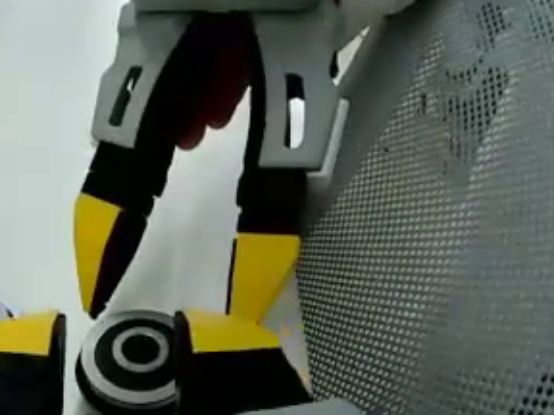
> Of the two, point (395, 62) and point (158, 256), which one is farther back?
point (395, 62)
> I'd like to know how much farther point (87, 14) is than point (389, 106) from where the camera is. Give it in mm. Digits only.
384
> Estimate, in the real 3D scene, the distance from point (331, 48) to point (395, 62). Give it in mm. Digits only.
105
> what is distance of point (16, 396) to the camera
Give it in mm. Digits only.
60
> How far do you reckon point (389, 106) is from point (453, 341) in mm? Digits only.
134
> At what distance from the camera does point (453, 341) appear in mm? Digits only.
147
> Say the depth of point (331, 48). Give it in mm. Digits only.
139
